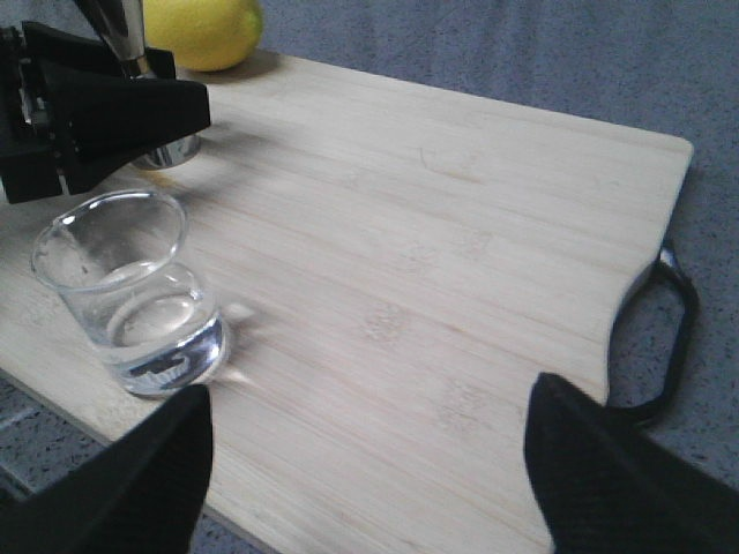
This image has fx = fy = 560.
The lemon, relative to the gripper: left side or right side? left
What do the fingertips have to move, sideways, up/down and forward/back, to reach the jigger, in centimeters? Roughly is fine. left by 12; up by 8; forward by 20
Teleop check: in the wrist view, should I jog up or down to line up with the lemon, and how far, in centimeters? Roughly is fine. up by 8
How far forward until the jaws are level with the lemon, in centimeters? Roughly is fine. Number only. 29
